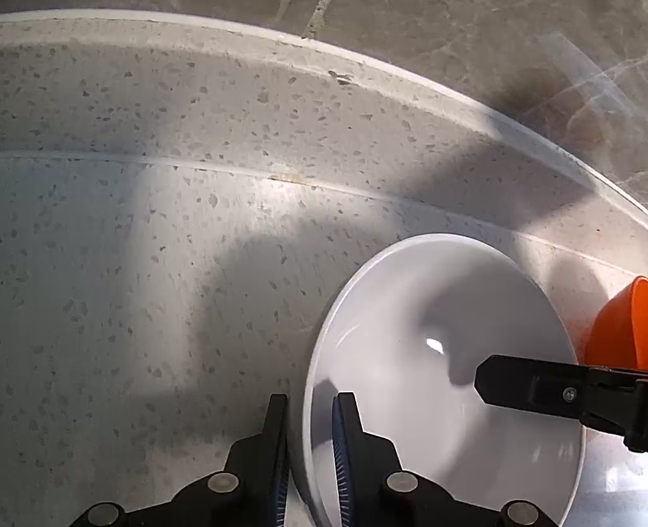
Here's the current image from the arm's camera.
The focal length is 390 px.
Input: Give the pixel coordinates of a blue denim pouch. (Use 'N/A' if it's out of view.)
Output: N/A
Input: Which is closest to the camera between the surface at (314, 266) and the surface at (251, 395)?
Output: the surface at (251, 395)
Input: Point to the white bowl, then give the depth in centimetres. (Use 'N/A' if it's out of view.)
Output: (425, 357), 15.2 centimetres
Input: Which is nearest the camera out of the surface at (99, 463) and the surface at (51, 285)?
Output: the surface at (99, 463)
